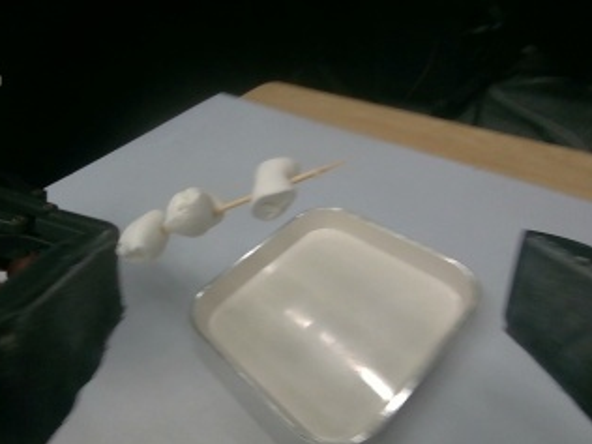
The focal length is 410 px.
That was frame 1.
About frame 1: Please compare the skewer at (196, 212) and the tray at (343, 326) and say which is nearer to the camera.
The skewer
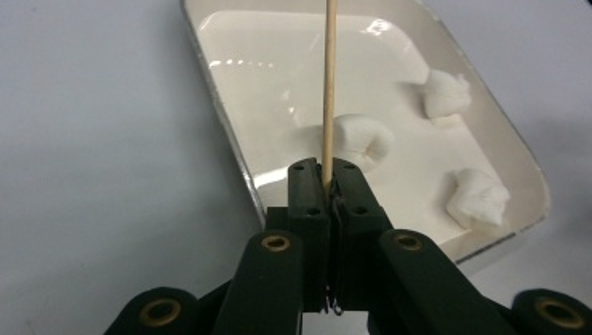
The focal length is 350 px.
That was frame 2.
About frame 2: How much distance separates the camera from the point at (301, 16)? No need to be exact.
19 cm
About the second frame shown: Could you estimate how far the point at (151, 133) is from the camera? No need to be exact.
12 cm
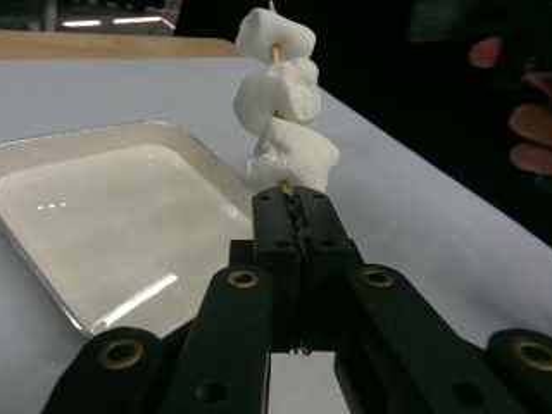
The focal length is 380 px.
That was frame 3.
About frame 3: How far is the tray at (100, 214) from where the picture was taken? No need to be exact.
22 cm
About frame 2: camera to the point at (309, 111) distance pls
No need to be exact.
16 cm
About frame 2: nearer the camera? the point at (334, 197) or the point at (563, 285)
The point at (334, 197)
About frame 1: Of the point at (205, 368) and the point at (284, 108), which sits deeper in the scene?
The point at (284, 108)
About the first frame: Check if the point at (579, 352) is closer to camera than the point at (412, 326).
Yes
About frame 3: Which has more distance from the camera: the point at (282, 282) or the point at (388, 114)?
The point at (388, 114)
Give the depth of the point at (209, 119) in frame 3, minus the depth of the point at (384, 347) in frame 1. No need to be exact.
10 cm
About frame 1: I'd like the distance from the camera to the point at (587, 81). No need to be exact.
161 cm
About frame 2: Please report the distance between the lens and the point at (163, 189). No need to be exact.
12 cm
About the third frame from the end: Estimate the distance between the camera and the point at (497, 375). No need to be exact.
23 cm
